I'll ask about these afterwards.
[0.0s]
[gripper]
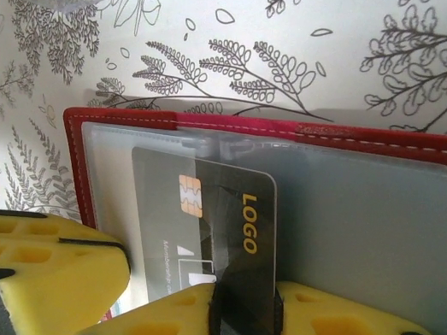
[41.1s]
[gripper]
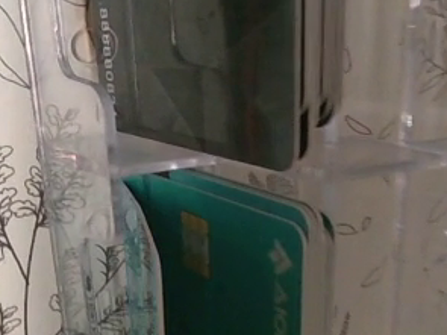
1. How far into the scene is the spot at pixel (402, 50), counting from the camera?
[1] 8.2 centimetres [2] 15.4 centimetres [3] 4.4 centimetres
2
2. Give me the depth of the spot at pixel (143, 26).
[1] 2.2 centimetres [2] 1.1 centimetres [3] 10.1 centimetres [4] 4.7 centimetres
3
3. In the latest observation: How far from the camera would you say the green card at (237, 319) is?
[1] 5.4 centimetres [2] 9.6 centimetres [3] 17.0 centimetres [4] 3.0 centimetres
2
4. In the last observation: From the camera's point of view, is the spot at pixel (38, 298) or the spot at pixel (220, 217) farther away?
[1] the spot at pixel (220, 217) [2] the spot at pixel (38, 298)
2
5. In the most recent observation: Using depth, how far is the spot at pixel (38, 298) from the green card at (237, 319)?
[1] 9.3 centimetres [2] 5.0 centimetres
2
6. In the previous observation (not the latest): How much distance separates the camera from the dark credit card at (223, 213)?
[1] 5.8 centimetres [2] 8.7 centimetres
2
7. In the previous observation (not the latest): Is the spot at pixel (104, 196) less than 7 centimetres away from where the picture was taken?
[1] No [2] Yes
1
